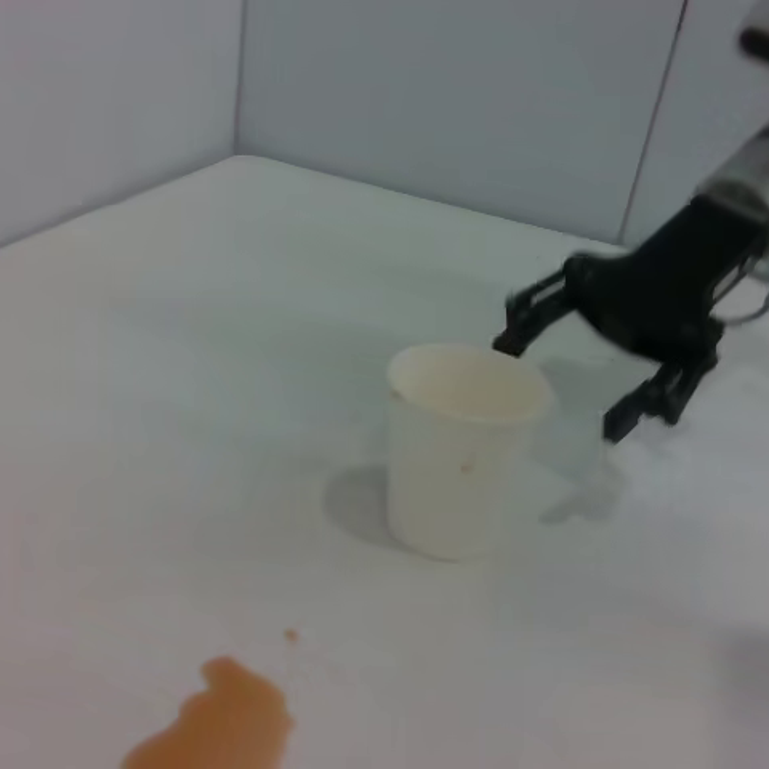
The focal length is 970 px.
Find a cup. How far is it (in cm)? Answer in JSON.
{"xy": [465, 450], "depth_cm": 40.7}
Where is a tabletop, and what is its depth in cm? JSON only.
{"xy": [109, 399], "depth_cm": 52.7}
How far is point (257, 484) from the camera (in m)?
0.477
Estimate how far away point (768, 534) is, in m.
0.508
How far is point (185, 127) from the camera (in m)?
0.875
